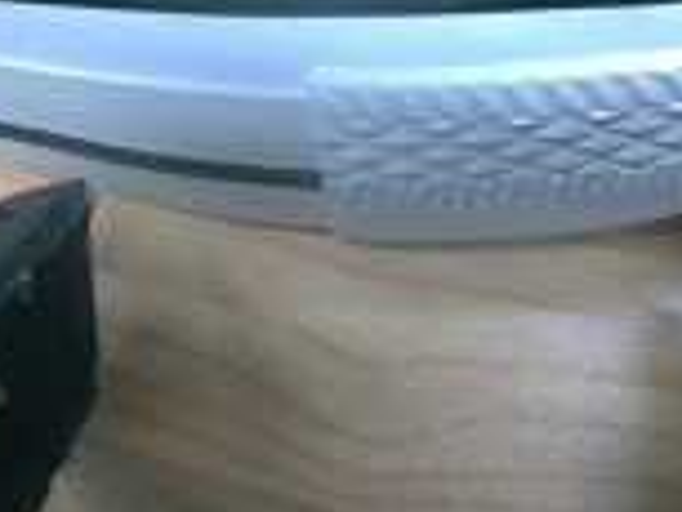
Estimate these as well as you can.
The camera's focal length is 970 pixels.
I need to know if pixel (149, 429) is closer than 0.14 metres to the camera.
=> Yes
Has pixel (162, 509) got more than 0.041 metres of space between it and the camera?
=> Yes
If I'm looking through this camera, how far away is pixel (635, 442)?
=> 0.105 metres
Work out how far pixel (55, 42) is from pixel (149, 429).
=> 0.042 metres
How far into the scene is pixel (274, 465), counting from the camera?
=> 0.103 metres
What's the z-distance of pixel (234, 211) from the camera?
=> 0.112 metres
